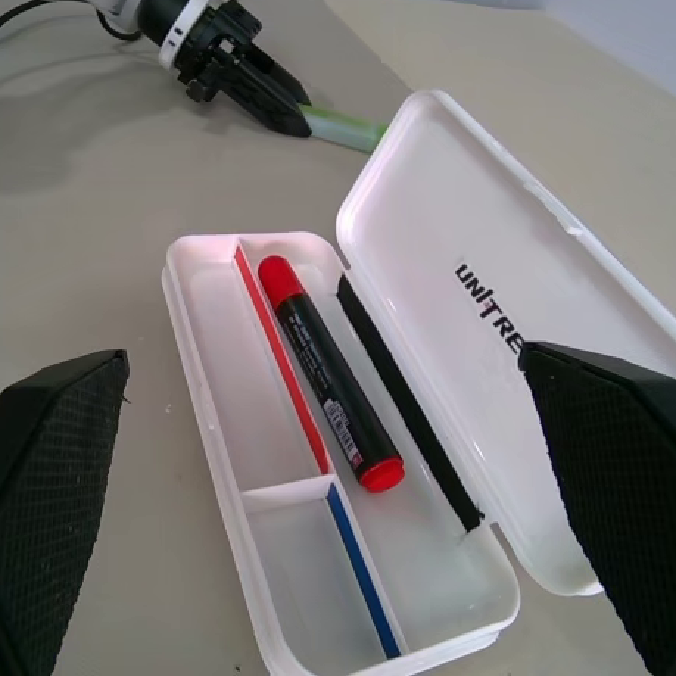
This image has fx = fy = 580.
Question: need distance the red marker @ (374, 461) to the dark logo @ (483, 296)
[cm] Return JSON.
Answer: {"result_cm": 7.9}

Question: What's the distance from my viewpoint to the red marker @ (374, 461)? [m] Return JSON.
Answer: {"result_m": 0.212}

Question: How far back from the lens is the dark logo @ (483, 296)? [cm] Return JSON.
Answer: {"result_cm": 22.9}

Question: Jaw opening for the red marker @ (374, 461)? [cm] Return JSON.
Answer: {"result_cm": 1.6}

